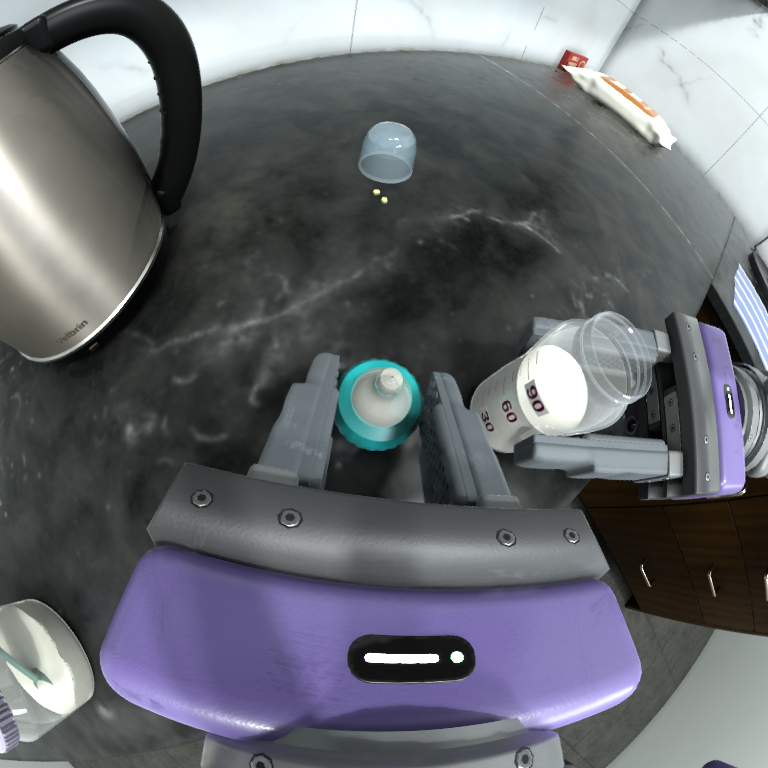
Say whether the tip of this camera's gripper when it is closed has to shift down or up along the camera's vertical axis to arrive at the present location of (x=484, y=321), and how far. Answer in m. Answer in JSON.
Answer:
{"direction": "up", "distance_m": 0.044}

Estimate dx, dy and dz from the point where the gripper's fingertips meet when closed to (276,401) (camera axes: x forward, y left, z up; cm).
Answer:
(2.5, 5.8, -0.7)

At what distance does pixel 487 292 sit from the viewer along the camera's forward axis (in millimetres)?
222

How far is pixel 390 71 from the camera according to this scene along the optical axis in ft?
1.079

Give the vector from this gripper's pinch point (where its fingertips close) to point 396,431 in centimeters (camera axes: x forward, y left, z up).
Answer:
(-0.7, -0.7, -1.8)

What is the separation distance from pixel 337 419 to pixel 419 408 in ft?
0.121

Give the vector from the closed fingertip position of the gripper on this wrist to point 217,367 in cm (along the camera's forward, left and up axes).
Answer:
(2.6, 9.5, 1.2)

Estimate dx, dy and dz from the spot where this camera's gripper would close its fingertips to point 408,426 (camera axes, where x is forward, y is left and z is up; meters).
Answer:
(-0.006, -0.012, -0.016)

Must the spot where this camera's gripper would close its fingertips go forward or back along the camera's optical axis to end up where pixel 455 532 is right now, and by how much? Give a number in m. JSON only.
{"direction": "back", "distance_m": 0.092}

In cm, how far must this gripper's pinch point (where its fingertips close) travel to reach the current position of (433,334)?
6.9

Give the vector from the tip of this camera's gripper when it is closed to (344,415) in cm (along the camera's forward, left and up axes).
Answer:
(-0.8, 1.6, -1.1)

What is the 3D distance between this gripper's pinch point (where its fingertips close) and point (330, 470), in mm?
54

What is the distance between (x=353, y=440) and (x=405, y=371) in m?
0.039

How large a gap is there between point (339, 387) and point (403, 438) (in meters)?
0.036

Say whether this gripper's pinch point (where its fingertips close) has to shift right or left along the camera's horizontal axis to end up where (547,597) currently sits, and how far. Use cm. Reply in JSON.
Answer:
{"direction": "right", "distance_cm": 3.2}

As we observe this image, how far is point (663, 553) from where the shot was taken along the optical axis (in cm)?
63.0

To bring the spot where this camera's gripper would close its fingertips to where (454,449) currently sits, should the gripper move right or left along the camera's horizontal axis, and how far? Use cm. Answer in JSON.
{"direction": "right", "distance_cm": 2.3}

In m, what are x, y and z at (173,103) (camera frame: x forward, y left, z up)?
(0.120, 0.121, 0.162)

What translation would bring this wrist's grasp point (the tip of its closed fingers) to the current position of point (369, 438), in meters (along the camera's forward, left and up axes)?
(-0.010, 0.005, -0.021)

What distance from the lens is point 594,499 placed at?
83.3cm
